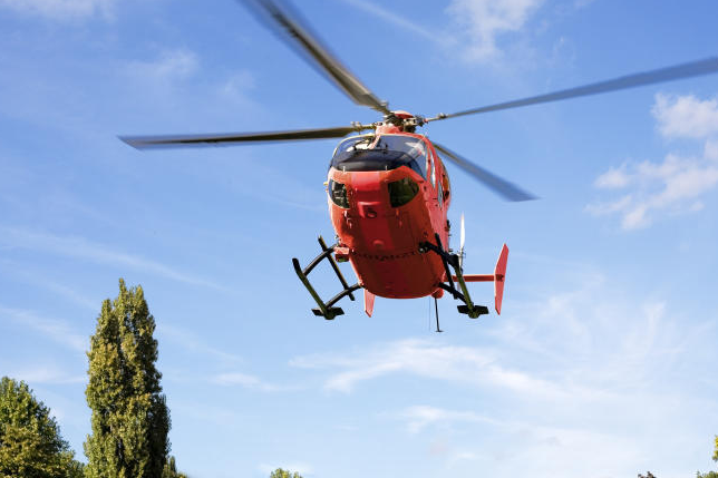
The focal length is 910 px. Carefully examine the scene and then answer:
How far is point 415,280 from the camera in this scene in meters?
14.9

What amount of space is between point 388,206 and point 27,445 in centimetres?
3685

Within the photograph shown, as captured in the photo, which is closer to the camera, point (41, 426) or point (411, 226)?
point (411, 226)

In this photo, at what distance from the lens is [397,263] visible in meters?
14.4

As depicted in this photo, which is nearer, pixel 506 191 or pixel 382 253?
pixel 382 253

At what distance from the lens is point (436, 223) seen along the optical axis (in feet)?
48.3

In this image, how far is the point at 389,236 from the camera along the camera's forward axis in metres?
13.9

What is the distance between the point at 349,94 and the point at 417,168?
6.99ft

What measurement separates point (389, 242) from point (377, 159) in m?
1.36

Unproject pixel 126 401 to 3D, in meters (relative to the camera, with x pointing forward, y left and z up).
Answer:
(42.14, 10.65, -7.46)

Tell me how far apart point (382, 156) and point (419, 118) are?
9.71ft

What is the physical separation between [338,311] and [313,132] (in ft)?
10.4

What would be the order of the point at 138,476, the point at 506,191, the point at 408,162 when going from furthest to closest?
1. the point at 138,476
2. the point at 506,191
3. the point at 408,162

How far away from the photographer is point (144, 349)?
43.9 metres

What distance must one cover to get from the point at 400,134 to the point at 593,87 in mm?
3071

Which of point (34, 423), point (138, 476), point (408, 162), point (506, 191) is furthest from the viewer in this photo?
point (34, 423)

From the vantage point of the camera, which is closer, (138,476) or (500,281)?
(500,281)

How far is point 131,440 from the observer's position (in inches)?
1616

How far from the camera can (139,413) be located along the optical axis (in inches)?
1645

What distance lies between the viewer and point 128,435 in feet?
135

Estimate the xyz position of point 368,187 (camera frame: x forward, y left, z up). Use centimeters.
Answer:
(1336, -14, 76)

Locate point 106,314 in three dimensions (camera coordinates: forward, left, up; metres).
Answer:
(44.00, 12.08, -3.62)

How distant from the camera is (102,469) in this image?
134ft
